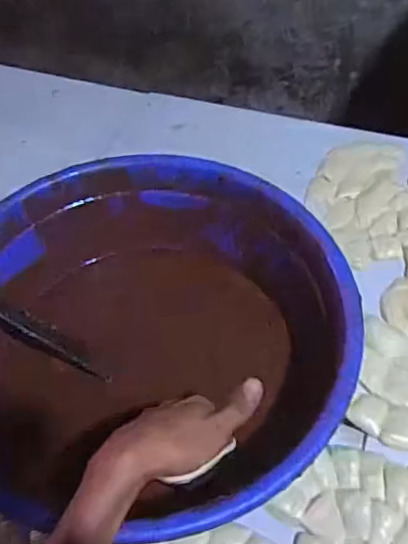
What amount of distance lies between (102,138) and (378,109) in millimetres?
636

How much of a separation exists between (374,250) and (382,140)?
24.8 cm

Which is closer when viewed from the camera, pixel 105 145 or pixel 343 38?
pixel 105 145

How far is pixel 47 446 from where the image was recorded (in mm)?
577

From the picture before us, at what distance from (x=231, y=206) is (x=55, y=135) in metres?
0.502

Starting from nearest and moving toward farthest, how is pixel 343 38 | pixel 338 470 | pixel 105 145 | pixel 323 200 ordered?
pixel 338 470 < pixel 323 200 < pixel 105 145 < pixel 343 38

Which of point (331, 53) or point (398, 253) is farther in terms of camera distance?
point (331, 53)

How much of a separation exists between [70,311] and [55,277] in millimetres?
51

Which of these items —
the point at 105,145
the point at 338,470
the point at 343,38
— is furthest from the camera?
the point at 343,38

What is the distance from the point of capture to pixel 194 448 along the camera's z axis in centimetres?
40.8

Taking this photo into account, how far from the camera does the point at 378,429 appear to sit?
618mm

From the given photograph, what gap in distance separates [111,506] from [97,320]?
1.276ft

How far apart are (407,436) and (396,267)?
0.227 meters

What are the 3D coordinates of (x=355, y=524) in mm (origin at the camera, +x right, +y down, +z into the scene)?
(140, 236, 555)

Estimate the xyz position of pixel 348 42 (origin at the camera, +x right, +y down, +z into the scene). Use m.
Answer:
(0.301, -0.487, 1.203)

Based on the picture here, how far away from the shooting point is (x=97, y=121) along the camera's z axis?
1.025m

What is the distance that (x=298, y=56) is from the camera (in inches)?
49.74

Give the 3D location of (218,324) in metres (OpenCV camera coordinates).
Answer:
(0.016, 0.064, 0.718)

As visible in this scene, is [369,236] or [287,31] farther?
[287,31]

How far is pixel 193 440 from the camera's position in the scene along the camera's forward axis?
41.2cm

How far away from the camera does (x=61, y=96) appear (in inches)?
41.52

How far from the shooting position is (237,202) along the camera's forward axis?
0.672 metres

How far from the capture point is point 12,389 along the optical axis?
1.842ft
